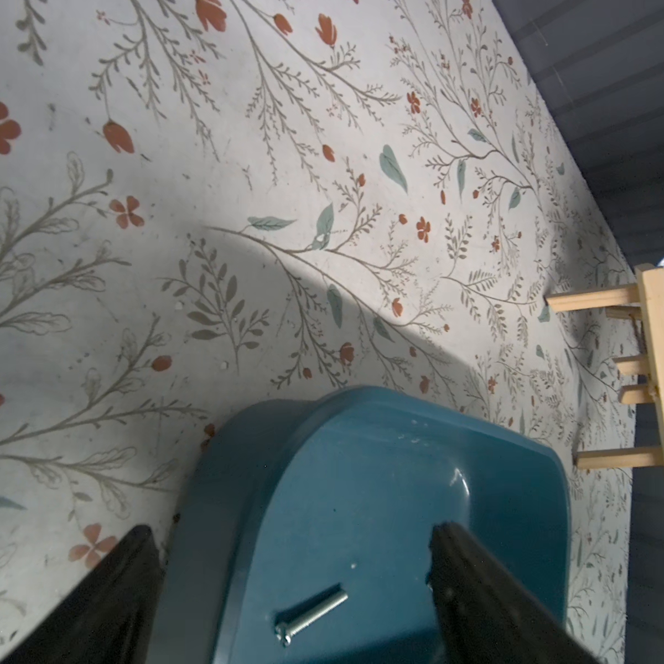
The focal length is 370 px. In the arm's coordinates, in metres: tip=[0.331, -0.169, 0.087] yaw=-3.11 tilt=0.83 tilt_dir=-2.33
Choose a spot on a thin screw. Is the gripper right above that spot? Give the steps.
Thin screw: pixel (289, 628)
Where the gripper would land: (191, 482)
Offset right in the picture ~ 0.048 m
Offset up in the picture ~ -0.069 m
Picture right, in the arm's axes = (cos(yaw), sin(yaw)) = (cos(-3.11), sin(-3.11)) = (-1.000, -0.032)
Picture up, in the arm's axes = (-sin(yaw), cos(yaw)) = (0.032, -1.000)
Move = offset right * picture right + offset up * picture up = 0.048 * (-1.000, -0.032) + (-0.069) * (0.032, -1.000) = (-0.050, 0.067) m
New position = tip + move = (0.331, -0.169) + (-0.050, 0.067) = (0.281, -0.102) m
Distance to move = sqrt((-0.050)**2 + 0.067**2) = 0.084 m
Lined up (within 0.02 m)? 0.084 >= 0.02, so no
